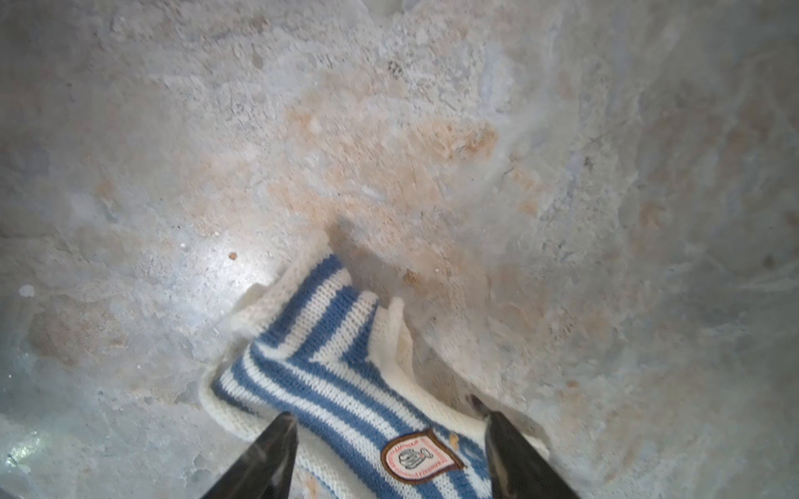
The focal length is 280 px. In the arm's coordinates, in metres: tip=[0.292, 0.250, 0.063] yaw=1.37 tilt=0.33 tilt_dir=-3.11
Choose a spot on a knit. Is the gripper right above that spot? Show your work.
Knit: at (323, 364)
Spot straight below the gripper: (386, 387)
Gap right in the image ≈ -0.027 m
Gap up in the image ≈ 0.010 m
Image right, in the arm's axes = (cos(yaw), sin(yaw)) = (cos(1.37), sin(1.37)) = (0.199, 0.980)
Image up, in the arm's axes = (-sin(yaw), cos(yaw)) = (-0.980, 0.199)
Move = gap right × image right + gap up × image up = -0.027 × (0.199, 0.980) + 0.010 × (-0.980, 0.199) = (-0.015, -0.024) m
New position = tip + move = (0.292, 0.250) + (-0.015, -0.024) = (0.277, 0.226) m
Length of the move = √((-0.015)² + (-0.024)²) = 0.028 m
Lined up (within 0.02 m)? 0.028 ≥ 0.02, so no
